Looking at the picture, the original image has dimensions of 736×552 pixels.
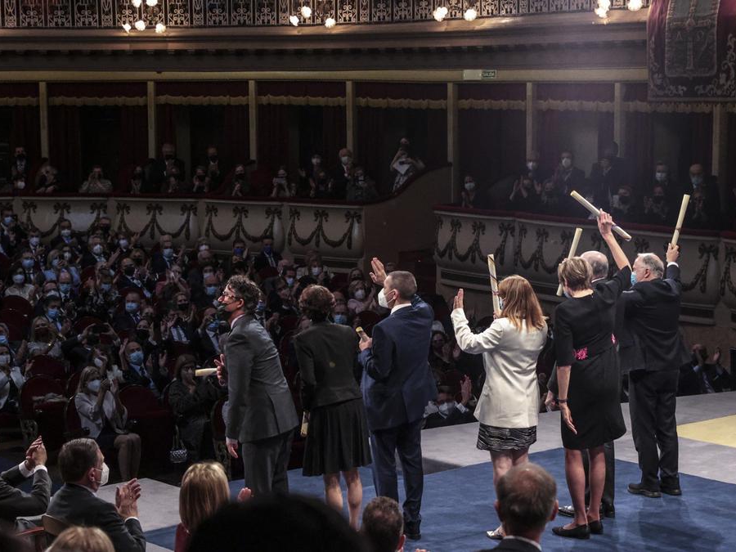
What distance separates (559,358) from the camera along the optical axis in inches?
251

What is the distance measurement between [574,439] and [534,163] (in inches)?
416

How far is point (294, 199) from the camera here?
18954 mm

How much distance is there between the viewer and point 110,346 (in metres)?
11.4

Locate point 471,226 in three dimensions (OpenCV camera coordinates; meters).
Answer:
(1.40, -0.66, 16.95)

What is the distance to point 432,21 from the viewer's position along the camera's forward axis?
18.6m

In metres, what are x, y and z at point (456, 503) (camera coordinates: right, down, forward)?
(0.52, 1.32, 7.29)

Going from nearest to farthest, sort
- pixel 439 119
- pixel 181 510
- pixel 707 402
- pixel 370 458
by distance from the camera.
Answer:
1. pixel 181 510
2. pixel 370 458
3. pixel 707 402
4. pixel 439 119

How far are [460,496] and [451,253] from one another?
10.1 m

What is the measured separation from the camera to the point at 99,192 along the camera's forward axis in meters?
20.3

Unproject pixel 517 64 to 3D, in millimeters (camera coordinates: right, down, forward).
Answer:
(2124, -3015, 17874)

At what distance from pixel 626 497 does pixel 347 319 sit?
6540mm

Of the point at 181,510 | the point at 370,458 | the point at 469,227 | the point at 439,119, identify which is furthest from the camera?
the point at 439,119

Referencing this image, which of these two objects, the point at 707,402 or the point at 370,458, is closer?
the point at 370,458

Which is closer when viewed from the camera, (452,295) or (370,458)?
(370,458)

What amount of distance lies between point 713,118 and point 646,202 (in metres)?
1.78

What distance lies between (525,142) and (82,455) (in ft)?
48.0

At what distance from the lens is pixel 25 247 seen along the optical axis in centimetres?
1661

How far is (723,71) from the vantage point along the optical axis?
47.3ft

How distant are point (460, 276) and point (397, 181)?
2.52 meters

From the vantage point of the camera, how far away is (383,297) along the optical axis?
6508mm

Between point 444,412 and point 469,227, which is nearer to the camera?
point 444,412

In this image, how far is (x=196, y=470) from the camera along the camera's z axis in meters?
4.57
